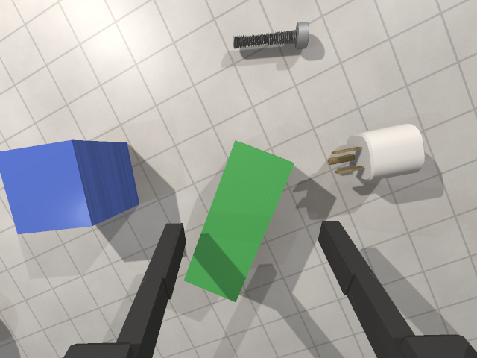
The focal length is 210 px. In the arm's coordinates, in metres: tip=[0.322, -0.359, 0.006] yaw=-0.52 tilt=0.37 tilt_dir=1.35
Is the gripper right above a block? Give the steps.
Block: at (238, 220)
Where the gripper would land: (252, 228)
Gap right in the image ~ -0.010 m
Gap up in the image ~ 0.005 m
Image right, in the arm's axes = (cos(yaw), sin(yaw)) = (cos(-0.52), sin(-0.52)) = (0.868, -0.497)
Image up, in the arm's axes = (-sin(yaw), cos(yaw)) = (0.497, 0.868)
Move = gap right * image right + gap up * image up = -0.010 * (0.868, -0.497) + 0.005 * (0.497, 0.868) = (-0.006, 0.009) m
Goal = tip + move = (0.322, -0.359) + (-0.006, 0.009) = (0.316, -0.350) m
Length of the move = sqrt((-0.006)**2 + 0.009**2) = 0.011 m
Lined up (within 0.02 m)? 0.011 < 0.02, so yes
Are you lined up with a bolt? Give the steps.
Bolt: at (277, 38)
Where the gripper would land: (252, 228)
Gap right in the image ~ 0.015 m
Gap up in the image ~ 0.123 m
Image right, in the arm's axes = (cos(yaw), sin(yaw)) = (cos(-0.52), sin(-0.52)) = (0.868, -0.497)
Image up, in the arm's axes = (-sin(yaw), cos(yaw)) = (0.497, 0.868)
Move = gap right * image right + gap up * image up = 0.015 * (0.868, -0.497) + 0.123 * (0.497, 0.868) = (0.074, 0.099) m
Goal = tip + move = (0.322, -0.359) + (0.074, 0.099) = (0.396, -0.260) m
Length of the move = sqrt(0.074**2 + 0.099**2) = 0.124 m
Lined up (within 0.02 m)? 0.124 >= 0.02, so no
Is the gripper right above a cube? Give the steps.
Cube: at (67, 184)
Where the gripper would land: (252, 228)
Gap right in the image ~ -0.110 m
Gap up in the image ~ 0.029 m
Image right, in the arm's axes = (cos(yaw), sin(yaw)) = (cos(-0.52), sin(-0.52)) = (0.868, -0.497)
Image up, in the arm's axes = (-sin(yaw), cos(yaw)) = (0.497, 0.868)
Move = gap right * image right + gap up * image up = -0.110 * (0.868, -0.497) + 0.029 * (0.497, 0.868) = (-0.081, 0.080) m
Goal = tip + move = (0.322, -0.359) + (-0.081, 0.080) = (0.241, -0.279) m
Length of the move = sqrt((-0.081)**2 + 0.080**2) = 0.114 m
Lined up (within 0.02 m)? 0.114 >= 0.02, so no
